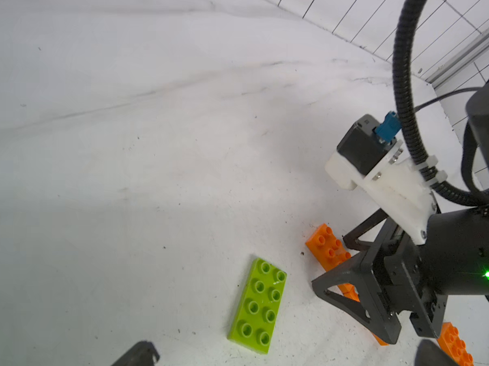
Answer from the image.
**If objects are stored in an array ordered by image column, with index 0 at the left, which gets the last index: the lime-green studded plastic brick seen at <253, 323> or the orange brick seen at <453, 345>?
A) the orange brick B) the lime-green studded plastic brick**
A

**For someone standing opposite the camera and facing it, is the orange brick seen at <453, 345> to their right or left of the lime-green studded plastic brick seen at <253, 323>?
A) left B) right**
A

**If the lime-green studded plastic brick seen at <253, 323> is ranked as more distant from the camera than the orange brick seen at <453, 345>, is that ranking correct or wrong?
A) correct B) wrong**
B

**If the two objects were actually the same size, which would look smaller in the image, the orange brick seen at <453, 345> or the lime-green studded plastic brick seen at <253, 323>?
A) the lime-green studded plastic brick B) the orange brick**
B

